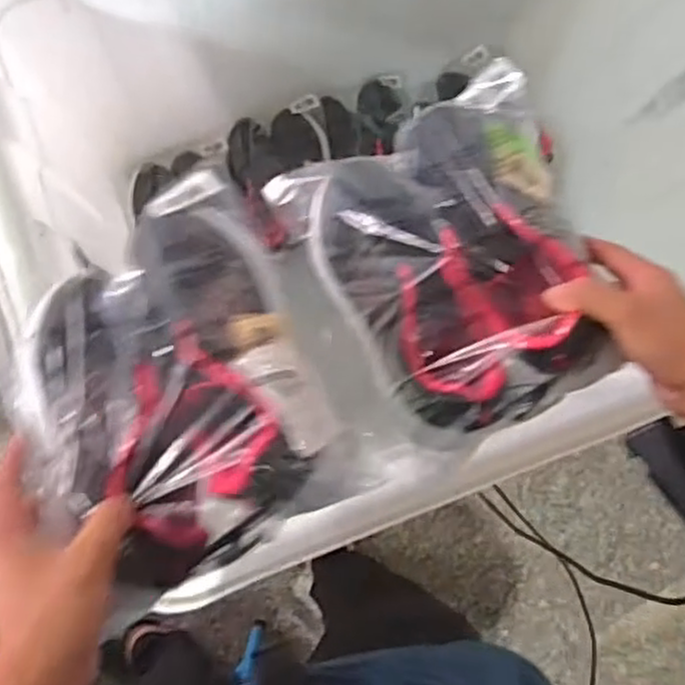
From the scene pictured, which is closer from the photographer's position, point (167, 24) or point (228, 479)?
point (228, 479)

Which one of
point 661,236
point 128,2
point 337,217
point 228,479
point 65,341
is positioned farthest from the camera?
point 661,236

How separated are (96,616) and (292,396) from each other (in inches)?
6.85

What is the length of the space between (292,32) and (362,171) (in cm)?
63.9

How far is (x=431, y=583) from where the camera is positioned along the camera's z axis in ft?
4.495

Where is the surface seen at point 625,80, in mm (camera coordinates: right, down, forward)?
(440, -409, 1136)

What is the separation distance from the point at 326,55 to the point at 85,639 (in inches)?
41.49

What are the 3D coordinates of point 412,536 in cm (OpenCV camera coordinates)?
(12.8, 35.3, 136.1)

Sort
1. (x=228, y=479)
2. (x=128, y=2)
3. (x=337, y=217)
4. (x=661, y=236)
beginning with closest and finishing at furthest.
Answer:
1. (x=228, y=479)
2. (x=337, y=217)
3. (x=128, y=2)
4. (x=661, y=236)

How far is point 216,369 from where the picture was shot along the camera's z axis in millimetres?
486

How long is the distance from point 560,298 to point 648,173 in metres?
0.772

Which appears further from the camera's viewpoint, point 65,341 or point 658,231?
point 658,231

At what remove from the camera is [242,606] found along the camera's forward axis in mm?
1337

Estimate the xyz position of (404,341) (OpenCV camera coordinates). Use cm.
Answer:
(4.6, -0.1, 55.3)

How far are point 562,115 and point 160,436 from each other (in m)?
1.061

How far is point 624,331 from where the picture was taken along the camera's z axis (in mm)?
470

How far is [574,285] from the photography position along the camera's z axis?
0.491m

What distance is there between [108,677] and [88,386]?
34.86 inches

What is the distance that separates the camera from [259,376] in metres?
0.482

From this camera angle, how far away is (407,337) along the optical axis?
551 mm

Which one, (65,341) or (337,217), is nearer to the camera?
(65,341)

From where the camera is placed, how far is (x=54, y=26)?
91.5 centimetres

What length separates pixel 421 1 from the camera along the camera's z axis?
3.865 ft
